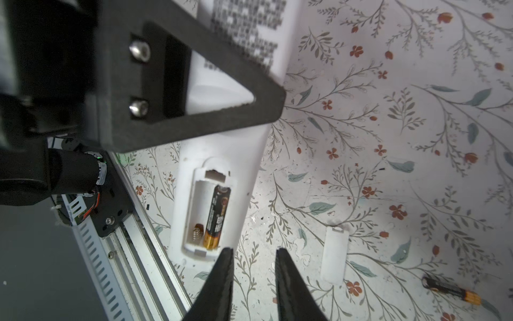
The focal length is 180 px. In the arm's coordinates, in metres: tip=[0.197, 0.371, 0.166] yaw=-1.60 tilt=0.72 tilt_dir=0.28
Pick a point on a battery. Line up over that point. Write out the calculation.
Battery: pixel (221, 192)
Going straight down, the gripper lands at: (281, 221)
Error right in the image ≈ -0.021 m
Error up in the image ≈ 0.032 m
Image right, in the arm's axes = (cos(yaw), sin(yaw)) = (cos(-1.60), sin(-1.60)) = (-0.029, -1.000)
Image up, in the arm's axes = (-sin(yaw), cos(yaw)) = (1.000, -0.029)
Move = error right × image right + error up × image up = -0.021 × (-0.029, -1.000) + 0.032 × (1.000, -0.029) = (0.033, 0.020) m
Target = tip + move = (0.197, 0.371) + (0.033, 0.020) = (0.230, 0.391) m
Distance to move = √(0.033² + 0.020²) = 0.039 m
Lined up to begin with (within 0.02 m)? 0.039 ≥ 0.02, so no
